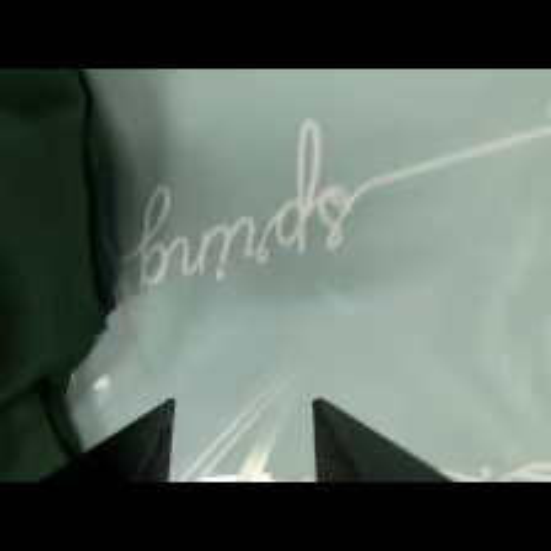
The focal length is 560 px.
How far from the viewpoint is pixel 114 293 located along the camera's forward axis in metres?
0.26

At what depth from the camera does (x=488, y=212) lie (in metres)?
0.18

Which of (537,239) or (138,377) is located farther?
(138,377)

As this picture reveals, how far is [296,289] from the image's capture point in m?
0.22

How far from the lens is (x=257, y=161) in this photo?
0.690 feet

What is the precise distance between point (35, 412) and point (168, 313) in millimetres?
111

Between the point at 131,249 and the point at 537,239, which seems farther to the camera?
the point at 131,249

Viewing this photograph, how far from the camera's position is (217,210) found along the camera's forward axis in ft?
0.73

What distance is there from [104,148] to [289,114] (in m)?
0.08

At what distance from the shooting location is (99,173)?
24.2 centimetres

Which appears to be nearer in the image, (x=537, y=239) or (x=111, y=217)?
(x=537, y=239)

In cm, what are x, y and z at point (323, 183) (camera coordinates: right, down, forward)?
(3.0, -4.4, 20.2)

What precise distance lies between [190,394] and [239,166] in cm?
10.8

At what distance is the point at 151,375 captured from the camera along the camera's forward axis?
26.8cm

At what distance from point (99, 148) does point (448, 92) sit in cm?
13.9

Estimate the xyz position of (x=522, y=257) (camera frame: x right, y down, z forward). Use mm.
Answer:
(91, -16, 182)

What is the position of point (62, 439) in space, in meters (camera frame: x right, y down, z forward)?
(-0.097, 0.073, 0.310)

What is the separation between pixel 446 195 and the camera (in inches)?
7.31

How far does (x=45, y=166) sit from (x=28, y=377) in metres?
0.11

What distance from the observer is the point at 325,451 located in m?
0.18

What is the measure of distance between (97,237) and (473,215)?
0.516 ft
